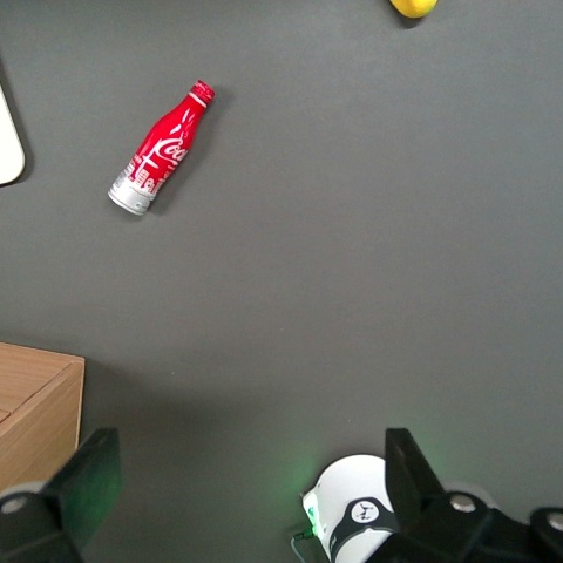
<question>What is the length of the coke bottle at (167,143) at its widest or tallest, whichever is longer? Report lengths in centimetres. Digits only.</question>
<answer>18.6</answer>
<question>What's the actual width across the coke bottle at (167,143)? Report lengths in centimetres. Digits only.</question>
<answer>5.1</answer>
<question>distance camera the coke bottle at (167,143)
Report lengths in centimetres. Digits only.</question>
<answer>55.9</answer>
